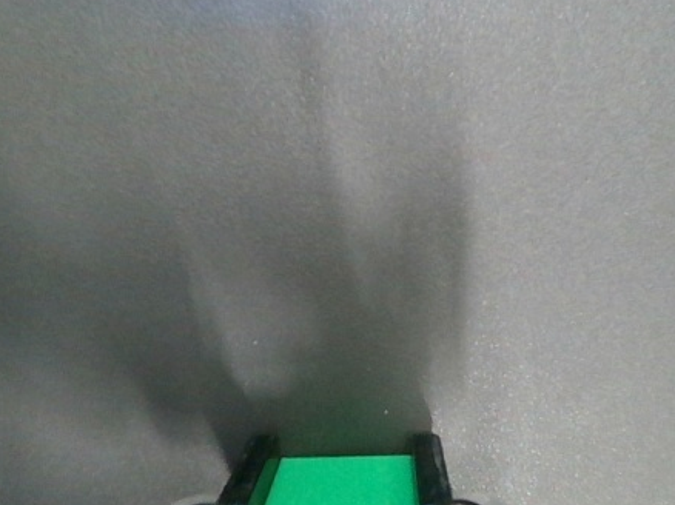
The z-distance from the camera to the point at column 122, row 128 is 14.0 centimeters.
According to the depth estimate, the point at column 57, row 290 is 14.8 centimeters from the camera.
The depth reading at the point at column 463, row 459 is 15.9 centimeters.
